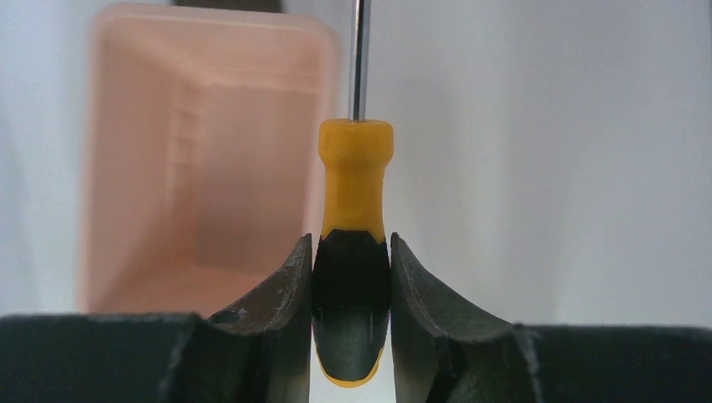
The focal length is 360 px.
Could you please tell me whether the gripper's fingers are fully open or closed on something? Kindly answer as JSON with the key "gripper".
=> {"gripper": "closed"}
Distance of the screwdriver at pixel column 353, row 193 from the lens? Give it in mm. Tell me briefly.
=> 126 mm from the camera.
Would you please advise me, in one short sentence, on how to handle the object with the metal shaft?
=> Hold it firmly by its handle and keep the tip pointed away from people.
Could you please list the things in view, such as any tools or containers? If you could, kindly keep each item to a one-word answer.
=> Screwdriver, container, gripper
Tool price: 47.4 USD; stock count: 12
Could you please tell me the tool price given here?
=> 47.4 USD
